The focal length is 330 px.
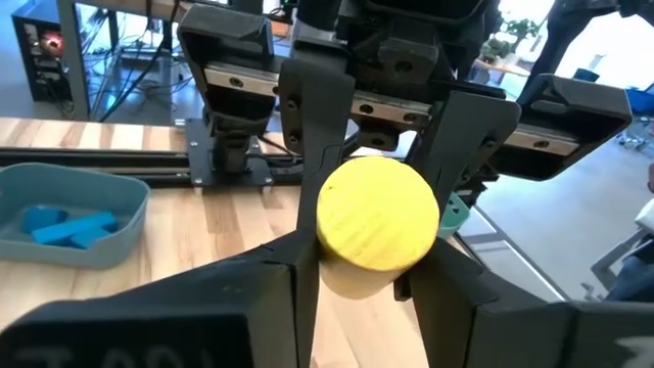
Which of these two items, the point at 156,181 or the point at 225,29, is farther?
the point at 156,181

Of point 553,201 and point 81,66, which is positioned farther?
point 553,201

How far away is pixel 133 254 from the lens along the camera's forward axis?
0.390 metres

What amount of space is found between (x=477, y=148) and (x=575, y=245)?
2.745 meters

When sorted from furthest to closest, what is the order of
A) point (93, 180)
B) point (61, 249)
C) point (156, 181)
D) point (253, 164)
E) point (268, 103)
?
point (253, 164) > point (156, 181) > point (93, 180) > point (61, 249) > point (268, 103)

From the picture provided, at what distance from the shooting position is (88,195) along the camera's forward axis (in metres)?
0.405

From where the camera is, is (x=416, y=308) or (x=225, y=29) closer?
(x=416, y=308)

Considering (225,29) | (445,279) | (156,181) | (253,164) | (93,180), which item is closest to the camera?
(445,279)

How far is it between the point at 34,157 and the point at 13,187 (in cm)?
10.4

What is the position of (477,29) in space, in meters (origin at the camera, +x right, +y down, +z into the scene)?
(0.059, -0.063, 0.131)

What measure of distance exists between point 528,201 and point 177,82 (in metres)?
2.888

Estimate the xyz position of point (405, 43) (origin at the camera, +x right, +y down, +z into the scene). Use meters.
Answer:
(0.029, -0.055, 0.126)

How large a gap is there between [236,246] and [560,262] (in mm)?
2312

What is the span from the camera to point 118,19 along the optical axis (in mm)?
2434

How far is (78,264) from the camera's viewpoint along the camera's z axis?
13.86 inches

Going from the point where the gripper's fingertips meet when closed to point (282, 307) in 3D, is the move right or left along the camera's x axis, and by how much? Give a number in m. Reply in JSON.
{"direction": "left", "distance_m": 0.019}

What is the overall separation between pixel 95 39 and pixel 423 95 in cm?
285.3

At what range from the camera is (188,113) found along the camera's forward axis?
2.187m

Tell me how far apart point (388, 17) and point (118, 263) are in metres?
0.389

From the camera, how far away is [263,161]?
577 millimetres

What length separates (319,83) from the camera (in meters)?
0.123

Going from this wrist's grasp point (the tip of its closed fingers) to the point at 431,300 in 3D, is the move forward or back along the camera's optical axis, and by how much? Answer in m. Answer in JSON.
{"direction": "back", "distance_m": 0.029}

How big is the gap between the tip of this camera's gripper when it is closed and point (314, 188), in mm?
30

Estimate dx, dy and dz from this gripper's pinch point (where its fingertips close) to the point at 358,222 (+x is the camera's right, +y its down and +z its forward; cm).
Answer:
(-0.4, -1.1, -3.5)

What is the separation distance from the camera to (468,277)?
0.071m

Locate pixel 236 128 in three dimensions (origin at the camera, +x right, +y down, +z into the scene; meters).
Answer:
(-0.140, -0.089, 0.495)

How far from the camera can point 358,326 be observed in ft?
1.294
